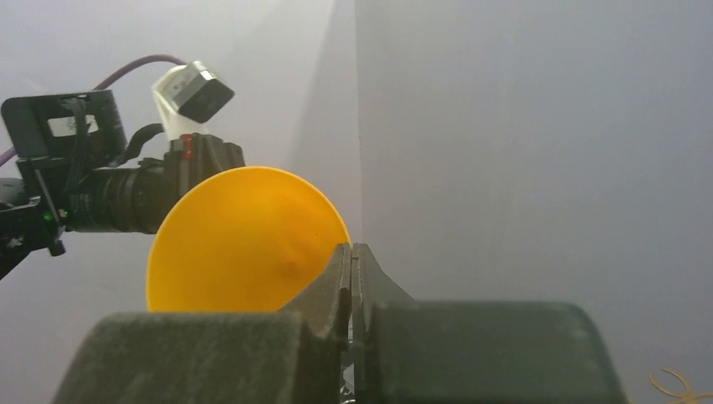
Query: Give the depth of the bowl at (244, 244) relative to the camera. Use a full sentence.
Result: Along the camera's viewing axis, the bowl at (244, 244) is 0.166 meters out.
Query: Measure how far the bowl at (244, 244) and the spot at (460, 114) are from each other. Use a full sentence.
Result: From the bowl at (244, 244) to the spot at (460, 114) it is 0.630 meters.
Query: Is the spot at (272, 221) or the spot at (460, 114) the nearer one? Use a full sentence.
Result: Of the spot at (272, 221) and the spot at (460, 114), the shallower in depth is the spot at (272, 221).
Query: Which one is closer to the lens, the spot at (271, 325) or the spot at (686, 205), in this image? Use a full sentence.
Result: Out of the spot at (271, 325) and the spot at (686, 205), closest to the camera is the spot at (271, 325).
Query: So which is further, the spot at (201, 302) or the spot at (119, 57)? Use a full sentence.
Result: For the spot at (201, 302) versus the spot at (119, 57), the deeper object is the spot at (119, 57).
